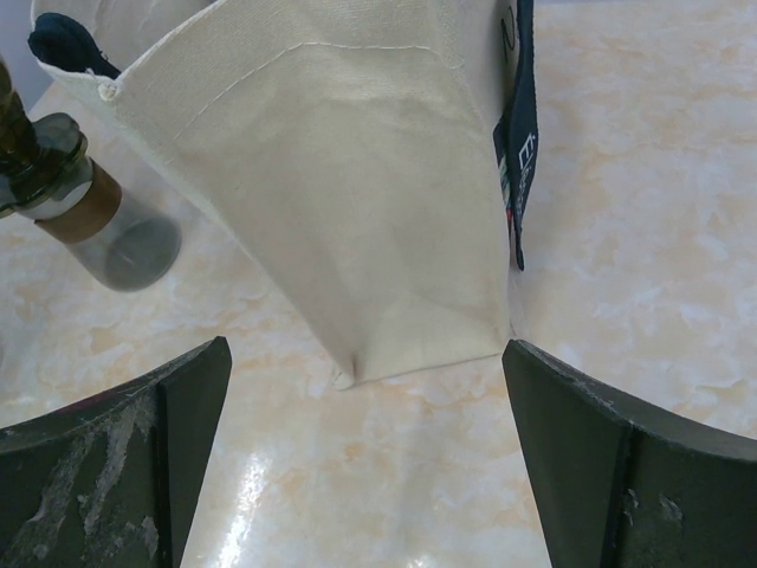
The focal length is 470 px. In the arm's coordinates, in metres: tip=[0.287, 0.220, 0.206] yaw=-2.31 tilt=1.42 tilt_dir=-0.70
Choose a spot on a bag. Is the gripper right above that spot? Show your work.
Bag: at (319, 124)
Where the gripper would land: (438, 463)
Gap right in the image ≈ -0.021 m
Gap up in the image ≈ 0.104 m
Image right, in the arm's axes = (cos(yaw), sin(yaw)) = (cos(-2.31), sin(-2.31)) = (-0.674, -0.739)
Image up, in the arm's axes = (-sin(yaw), cos(yaw)) = (0.739, -0.674)
Move = gap right × image right + gap up × image up = -0.021 × (-0.674, -0.739) + 0.104 × (0.739, -0.674) = (0.091, -0.055) m
New position = tip + move = (0.287, 0.220) + (0.091, -0.055) = (0.378, 0.165) m
Distance to move = √(0.091² + (-0.055)²) = 0.106 m
Lined up (within 0.02 m)? 0.106 ≥ 0.02, so no
